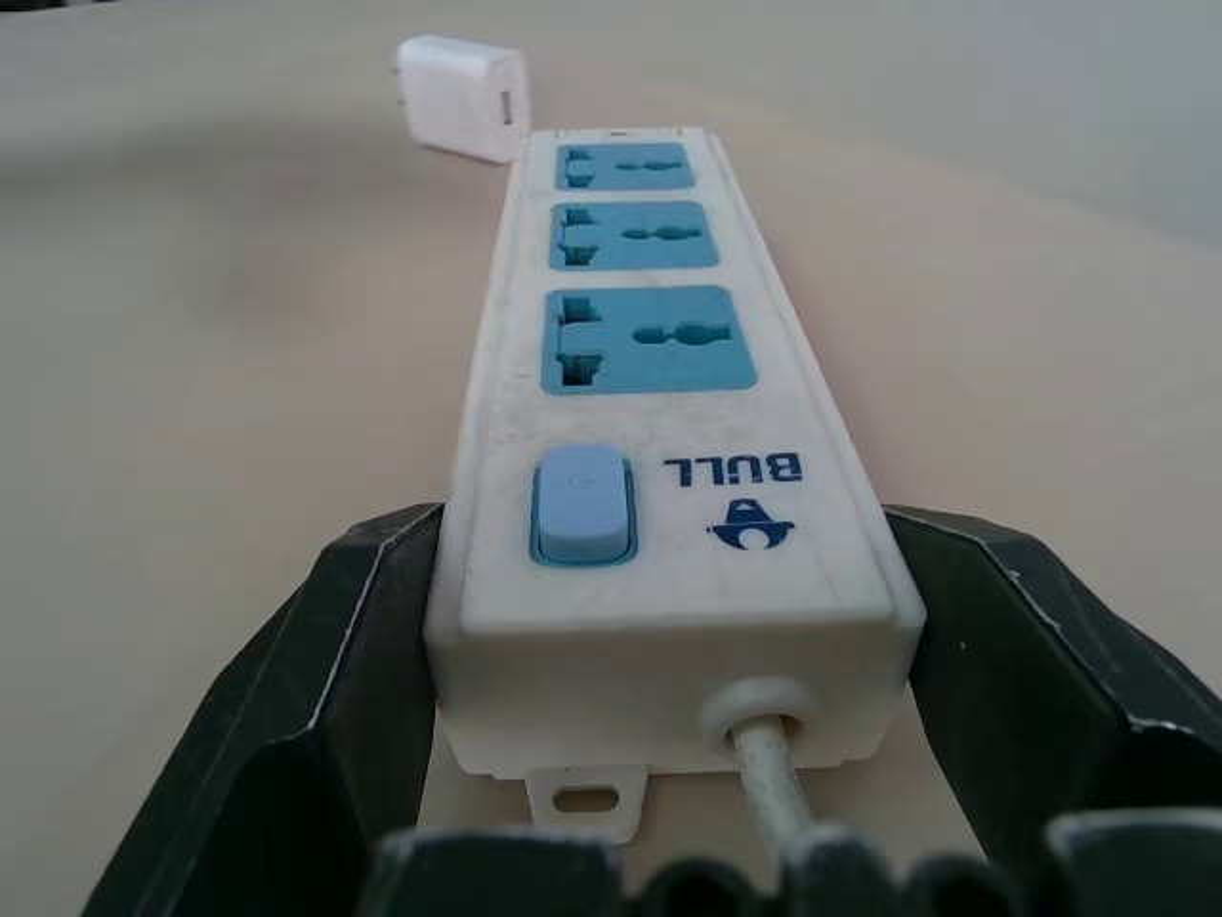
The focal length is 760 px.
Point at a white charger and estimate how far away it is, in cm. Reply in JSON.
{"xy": [457, 96], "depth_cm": 25.2}
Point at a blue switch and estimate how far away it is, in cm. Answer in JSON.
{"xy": [579, 505], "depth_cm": 8.4}
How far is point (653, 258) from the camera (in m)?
0.135
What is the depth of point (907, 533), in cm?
8.5
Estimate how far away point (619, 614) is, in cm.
7.7
